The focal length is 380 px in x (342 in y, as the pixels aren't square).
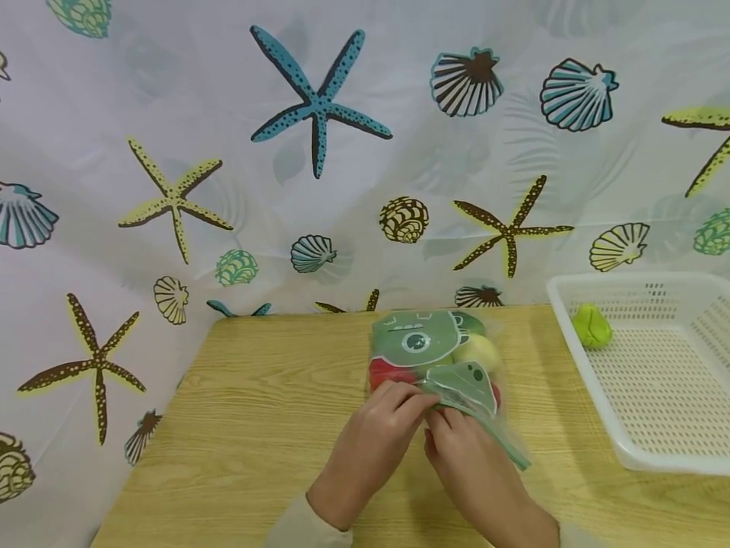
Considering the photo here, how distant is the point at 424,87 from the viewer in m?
0.48

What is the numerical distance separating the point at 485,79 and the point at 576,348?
1.345 ft

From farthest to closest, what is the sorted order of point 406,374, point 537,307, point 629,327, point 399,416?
point 537,307
point 629,327
point 406,374
point 399,416

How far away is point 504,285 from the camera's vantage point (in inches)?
28.52

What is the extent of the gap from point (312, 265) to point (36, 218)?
387 mm

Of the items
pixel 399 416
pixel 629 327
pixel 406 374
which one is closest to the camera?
pixel 399 416

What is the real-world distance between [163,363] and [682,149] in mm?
872

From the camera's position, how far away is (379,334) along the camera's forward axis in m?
0.65

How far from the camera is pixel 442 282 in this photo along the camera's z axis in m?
0.73

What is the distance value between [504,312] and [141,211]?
64.2cm

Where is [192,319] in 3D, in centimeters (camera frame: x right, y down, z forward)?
(-33.8, 9.8, 73.9)

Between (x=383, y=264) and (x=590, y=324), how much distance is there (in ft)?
1.16

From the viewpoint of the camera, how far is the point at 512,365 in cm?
63.5

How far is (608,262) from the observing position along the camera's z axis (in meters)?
0.68

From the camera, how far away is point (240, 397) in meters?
0.66

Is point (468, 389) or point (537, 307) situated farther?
point (537, 307)

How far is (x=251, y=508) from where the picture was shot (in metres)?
0.50

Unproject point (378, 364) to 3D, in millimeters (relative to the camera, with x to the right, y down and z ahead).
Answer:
(21, 158, 600)

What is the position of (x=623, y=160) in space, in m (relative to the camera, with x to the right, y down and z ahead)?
(0.372, -0.181, 0.558)

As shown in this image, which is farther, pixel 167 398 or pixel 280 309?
pixel 280 309

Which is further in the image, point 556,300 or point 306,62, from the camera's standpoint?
point 556,300

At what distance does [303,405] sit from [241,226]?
1.156 feet

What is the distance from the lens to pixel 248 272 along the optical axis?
73.8 cm
